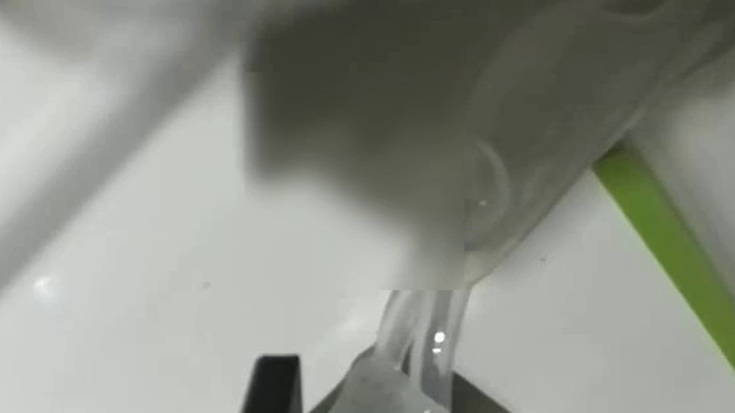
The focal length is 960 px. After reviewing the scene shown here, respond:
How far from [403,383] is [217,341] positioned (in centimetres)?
5.4

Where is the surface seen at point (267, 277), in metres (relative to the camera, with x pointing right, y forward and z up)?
(-0.027, 0.255, -0.019)

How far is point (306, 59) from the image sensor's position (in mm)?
238

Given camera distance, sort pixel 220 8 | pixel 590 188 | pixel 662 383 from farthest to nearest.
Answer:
pixel 662 383 → pixel 590 188 → pixel 220 8

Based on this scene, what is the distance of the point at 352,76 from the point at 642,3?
0.078 metres

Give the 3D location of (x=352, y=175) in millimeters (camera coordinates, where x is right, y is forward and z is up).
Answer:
(-4, 256, 8)

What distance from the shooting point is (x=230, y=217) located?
0.801 ft

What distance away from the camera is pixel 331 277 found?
10.43 inches

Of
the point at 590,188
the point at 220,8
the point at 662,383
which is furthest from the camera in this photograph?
the point at 662,383

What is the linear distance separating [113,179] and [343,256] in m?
0.066

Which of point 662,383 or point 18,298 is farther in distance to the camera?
point 662,383

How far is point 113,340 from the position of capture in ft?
0.795

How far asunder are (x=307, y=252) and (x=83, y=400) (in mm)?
69

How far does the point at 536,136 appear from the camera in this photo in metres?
0.246

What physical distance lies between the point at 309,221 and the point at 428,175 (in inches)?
1.44

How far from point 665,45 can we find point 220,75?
114 mm

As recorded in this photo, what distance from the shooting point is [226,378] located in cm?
26.2

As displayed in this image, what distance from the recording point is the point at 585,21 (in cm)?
24.9

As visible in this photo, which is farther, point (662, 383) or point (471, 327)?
point (662, 383)

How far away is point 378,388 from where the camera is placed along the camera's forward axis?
0.270 metres

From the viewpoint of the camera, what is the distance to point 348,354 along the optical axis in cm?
27.8

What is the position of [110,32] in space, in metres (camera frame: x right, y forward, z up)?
(-0.061, 0.232, 0.041)

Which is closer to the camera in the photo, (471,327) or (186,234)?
(186,234)
